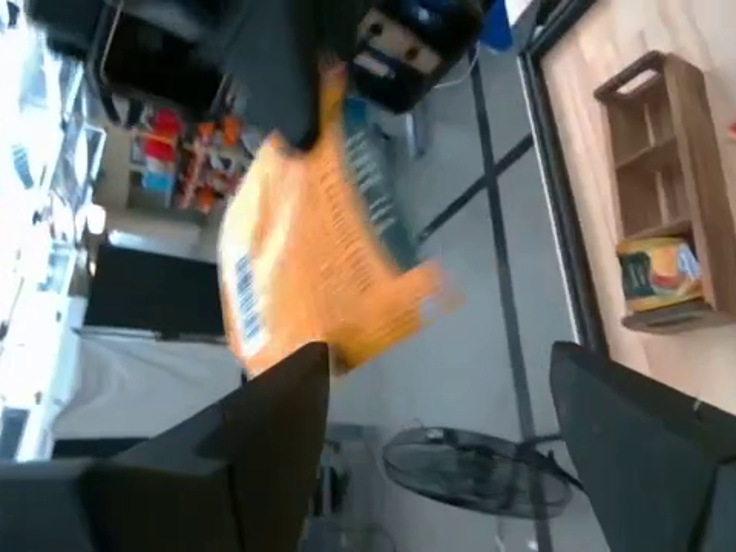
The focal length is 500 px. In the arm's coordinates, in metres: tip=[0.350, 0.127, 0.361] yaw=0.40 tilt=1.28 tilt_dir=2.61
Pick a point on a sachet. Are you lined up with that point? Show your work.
Sachet: at (325, 252)
Spot straight below the gripper: (444, 367)
Offset right in the image ~ 0.000 m
Offset up in the image ~ 0.022 m
Image right, in the arm's axes = (cos(yaw), sin(yaw)) = (cos(0.40), sin(0.40)) = (0.921, 0.389)
Image up, in the arm's axes = (-sin(yaw), cos(yaw)) = (-0.389, 0.921)
Move = offset right * image right + offset up * image up = 0.000 * (0.921, 0.389) + 0.022 * (-0.389, 0.921) = (-0.009, 0.020) m
Goal = tip + move = (0.350, 0.127) + (-0.009, 0.020) = (0.341, 0.147) m
Distance to move = sqrt((-0.009)**2 + 0.020**2) = 0.022 m
Lined up (within 0.02 m)? 0.022 >= 0.02, so no
